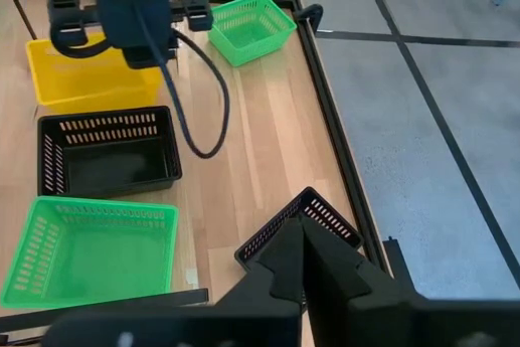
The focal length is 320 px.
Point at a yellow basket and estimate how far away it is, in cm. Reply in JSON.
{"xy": [91, 84], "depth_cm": 50.8}
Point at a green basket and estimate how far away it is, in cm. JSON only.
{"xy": [95, 254], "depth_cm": 40.0}
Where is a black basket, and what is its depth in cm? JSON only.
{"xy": [109, 154], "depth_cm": 45.6}
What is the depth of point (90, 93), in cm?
50.6
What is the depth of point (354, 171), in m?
0.56
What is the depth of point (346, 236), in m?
0.47
